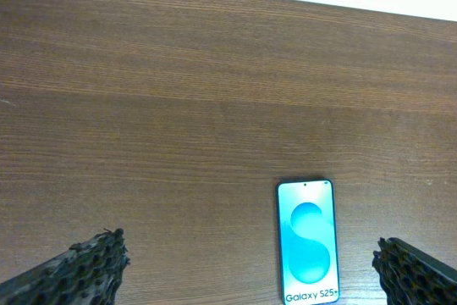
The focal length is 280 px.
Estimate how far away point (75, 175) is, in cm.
31.5
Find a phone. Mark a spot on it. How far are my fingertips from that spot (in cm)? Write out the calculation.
Where the fingertips would meet: pixel (253, 250), depth ≈ 9.5 cm
Phone: pixel (309, 257), depth ≈ 34.8 cm
Forward = object depth − fingertip depth = 34.8 − 9.5 = 25.3 cm
Right of the fingertips ≈ 6.8 cm
Down from the fingertips ≈ 9.8 cm
Total distance = √(forward² + right² + down²) = √(25.3² + 6.8² + 9.8²) = 28.0 cm
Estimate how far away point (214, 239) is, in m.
0.338
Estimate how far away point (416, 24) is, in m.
0.413
